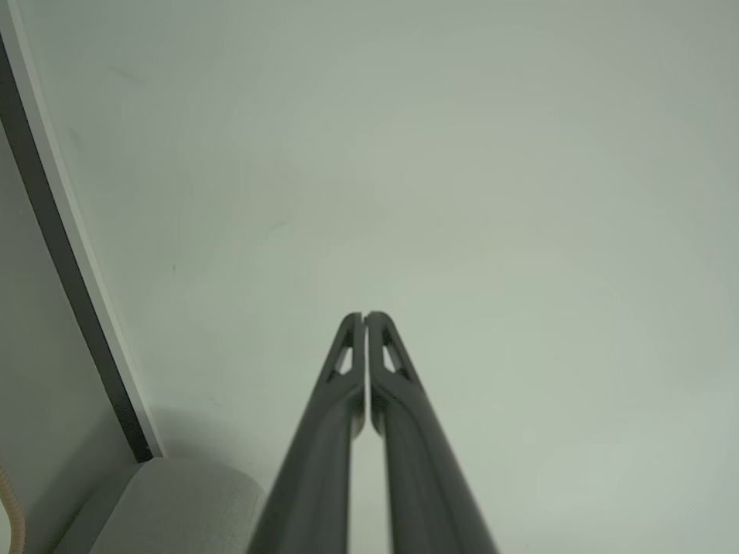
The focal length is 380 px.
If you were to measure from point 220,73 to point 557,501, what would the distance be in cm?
110.4

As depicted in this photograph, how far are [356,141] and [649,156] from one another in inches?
16.40

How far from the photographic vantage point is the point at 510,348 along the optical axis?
68.9 centimetres

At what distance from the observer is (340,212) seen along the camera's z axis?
0.572 m

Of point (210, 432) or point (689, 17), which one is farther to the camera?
point (210, 432)

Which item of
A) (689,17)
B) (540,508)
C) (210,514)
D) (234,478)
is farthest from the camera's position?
(540,508)

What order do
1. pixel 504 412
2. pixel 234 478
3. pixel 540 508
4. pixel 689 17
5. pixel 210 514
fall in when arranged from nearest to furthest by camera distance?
pixel 689 17 < pixel 210 514 < pixel 234 478 < pixel 504 412 < pixel 540 508

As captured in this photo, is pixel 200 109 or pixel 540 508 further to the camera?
pixel 540 508

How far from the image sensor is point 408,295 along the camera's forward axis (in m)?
0.638

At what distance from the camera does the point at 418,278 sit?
2.047 feet

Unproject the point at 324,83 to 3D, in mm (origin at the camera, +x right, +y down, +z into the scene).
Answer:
(-59, -251, 497)

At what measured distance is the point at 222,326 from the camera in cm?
65.9

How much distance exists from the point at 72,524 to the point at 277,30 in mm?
851

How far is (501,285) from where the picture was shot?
24.88 inches

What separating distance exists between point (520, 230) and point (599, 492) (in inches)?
28.21

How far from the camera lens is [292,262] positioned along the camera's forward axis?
1.991 feet

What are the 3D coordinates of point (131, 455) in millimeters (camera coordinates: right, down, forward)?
(-527, 396, 790)

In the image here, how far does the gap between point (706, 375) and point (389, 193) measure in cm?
70.9

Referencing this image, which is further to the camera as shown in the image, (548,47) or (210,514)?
(210,514)

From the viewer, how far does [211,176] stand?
54.6 cm

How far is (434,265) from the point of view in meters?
0.614

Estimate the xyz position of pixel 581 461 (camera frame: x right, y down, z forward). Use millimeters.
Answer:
(469, 409, 821)

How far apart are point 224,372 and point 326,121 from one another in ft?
1.605
